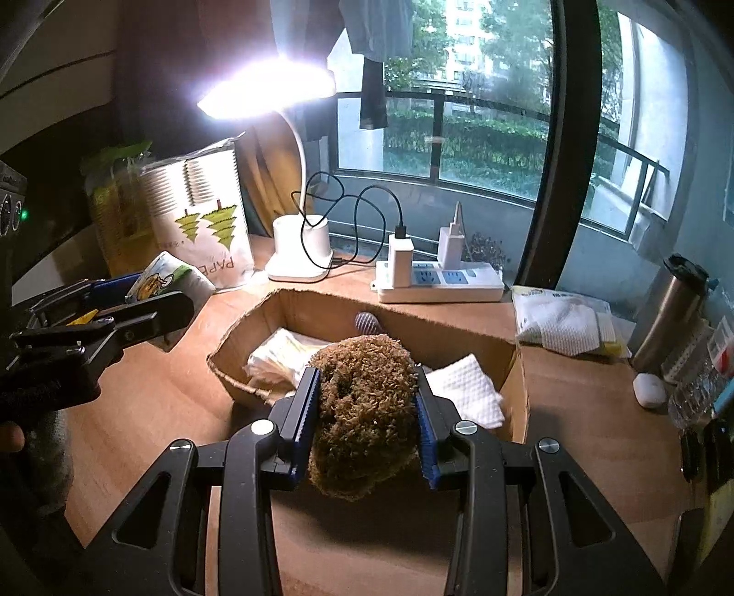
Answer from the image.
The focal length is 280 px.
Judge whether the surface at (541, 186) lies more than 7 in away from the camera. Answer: Yep.
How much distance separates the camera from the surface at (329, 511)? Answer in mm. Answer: 176 mm.
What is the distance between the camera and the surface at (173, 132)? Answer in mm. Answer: 319 mm.
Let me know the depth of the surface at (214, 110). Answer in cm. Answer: 23.7 cm.
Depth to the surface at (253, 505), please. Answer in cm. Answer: 4.6 cm.
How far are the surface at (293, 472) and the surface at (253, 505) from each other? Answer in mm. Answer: 19 mm.
